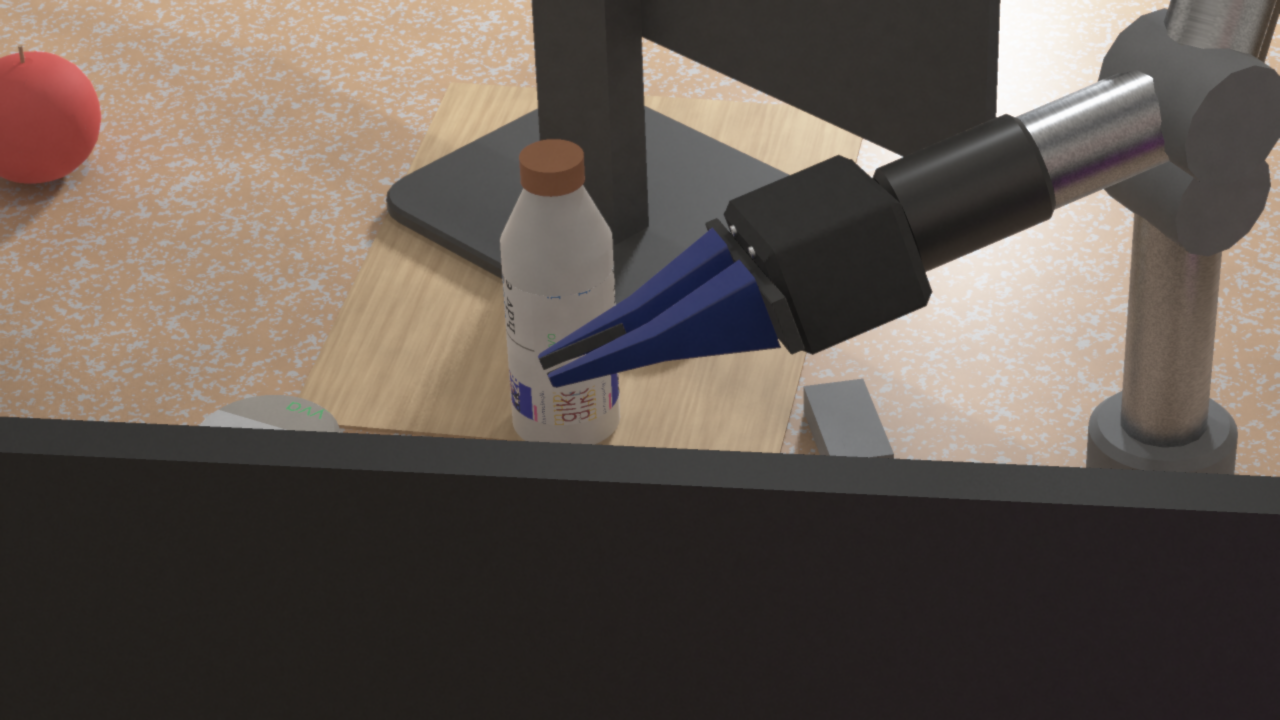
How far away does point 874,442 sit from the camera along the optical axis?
1.48m

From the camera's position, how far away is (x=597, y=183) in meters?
1.63

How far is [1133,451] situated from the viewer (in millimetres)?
1436

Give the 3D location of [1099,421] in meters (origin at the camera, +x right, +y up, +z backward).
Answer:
(0.214, -0.029, -1.456)

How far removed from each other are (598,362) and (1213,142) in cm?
25.9

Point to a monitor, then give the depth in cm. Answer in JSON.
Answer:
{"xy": [688, 174], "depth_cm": 169.5}

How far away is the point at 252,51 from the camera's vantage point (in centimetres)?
185.0

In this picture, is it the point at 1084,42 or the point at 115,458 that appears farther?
the point at 1084,42

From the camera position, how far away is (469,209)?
167.3 centimetres

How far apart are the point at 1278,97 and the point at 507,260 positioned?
15.31 inches

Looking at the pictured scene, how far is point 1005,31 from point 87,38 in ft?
1.80

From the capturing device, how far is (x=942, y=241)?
1232 mm

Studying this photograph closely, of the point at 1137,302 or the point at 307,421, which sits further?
the point at 1137,302

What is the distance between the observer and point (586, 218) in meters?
1.45

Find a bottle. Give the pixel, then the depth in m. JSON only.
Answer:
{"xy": [556, 295], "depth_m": 1.456}

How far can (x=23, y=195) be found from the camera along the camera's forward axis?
1723 millimetres

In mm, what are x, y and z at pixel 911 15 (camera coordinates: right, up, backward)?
(125, 159, -1439)

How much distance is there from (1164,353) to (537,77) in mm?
390

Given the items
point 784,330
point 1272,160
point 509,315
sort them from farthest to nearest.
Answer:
point 1272,160 > point 509,315 > point 784,330
